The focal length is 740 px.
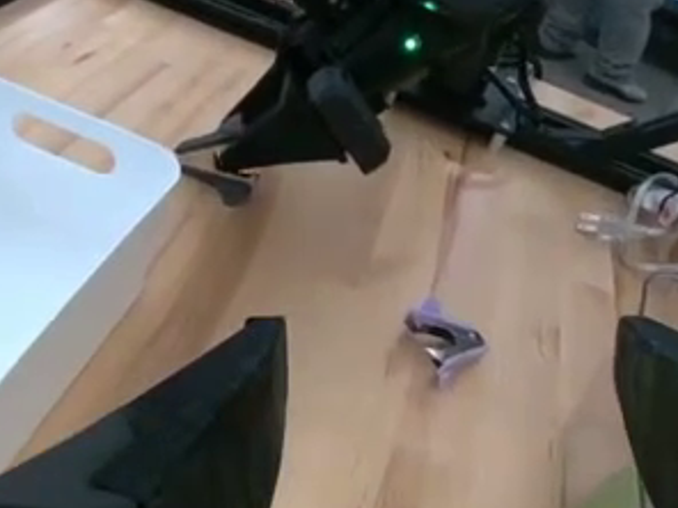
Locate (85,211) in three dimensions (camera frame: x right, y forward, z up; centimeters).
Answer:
(-13.7, 41.4, 2.3)

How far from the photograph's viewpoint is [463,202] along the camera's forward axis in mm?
587

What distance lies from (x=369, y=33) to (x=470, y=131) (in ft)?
0.881

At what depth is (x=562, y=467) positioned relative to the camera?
409mm

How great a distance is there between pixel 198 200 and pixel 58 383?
0.588 feet

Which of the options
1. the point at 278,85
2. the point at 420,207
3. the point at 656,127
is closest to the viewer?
the point at 278,85

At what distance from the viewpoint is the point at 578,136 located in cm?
68.7

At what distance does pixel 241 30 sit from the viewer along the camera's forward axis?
0.687 metres

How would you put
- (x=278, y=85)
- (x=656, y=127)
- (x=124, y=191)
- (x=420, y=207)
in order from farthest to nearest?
(x=656, y=127)
(x=420, y=207)
(x=278, y=85)
(x=124, y=191)

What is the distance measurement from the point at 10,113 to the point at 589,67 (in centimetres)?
275.4

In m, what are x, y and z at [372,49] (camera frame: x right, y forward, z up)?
(0.020, 0.432, 0.121)

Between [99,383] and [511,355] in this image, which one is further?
[511,355]

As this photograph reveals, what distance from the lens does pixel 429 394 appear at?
422 millimetres

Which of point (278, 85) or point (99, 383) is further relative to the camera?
point (278, 85)

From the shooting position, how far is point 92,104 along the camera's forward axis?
539mm

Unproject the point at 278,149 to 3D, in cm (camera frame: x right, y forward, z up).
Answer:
(-3.6, 45.5, 6.4)

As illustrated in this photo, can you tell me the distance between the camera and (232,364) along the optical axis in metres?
0.091

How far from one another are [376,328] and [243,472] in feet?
1.202

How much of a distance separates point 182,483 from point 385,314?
398 mm

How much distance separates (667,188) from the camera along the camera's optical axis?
64.4 centimetres

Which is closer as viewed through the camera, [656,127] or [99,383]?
[99,383]

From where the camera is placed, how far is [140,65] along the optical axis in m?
0.596

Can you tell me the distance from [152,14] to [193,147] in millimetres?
228
